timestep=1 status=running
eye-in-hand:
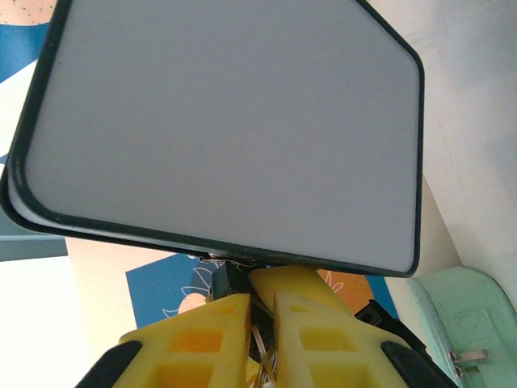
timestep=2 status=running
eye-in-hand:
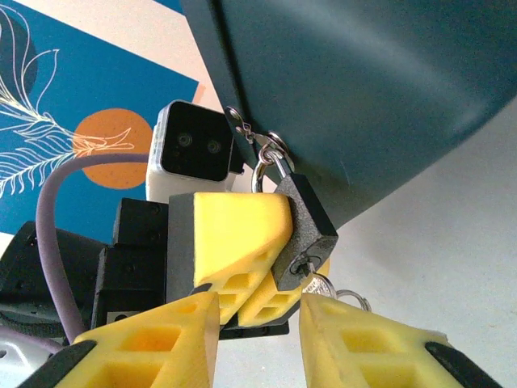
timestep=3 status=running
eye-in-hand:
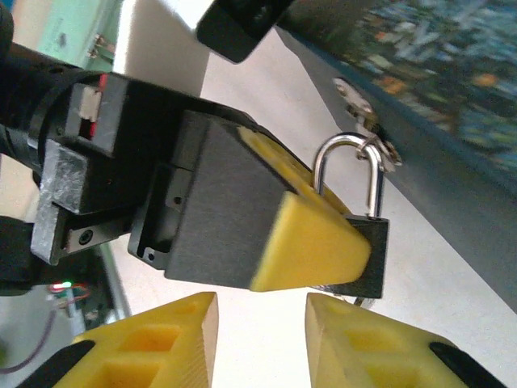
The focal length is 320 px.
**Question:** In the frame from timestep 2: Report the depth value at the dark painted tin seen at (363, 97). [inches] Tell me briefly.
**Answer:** The dark painted tin seen at (363, 97) has a depth from the camera of 2.6 in.

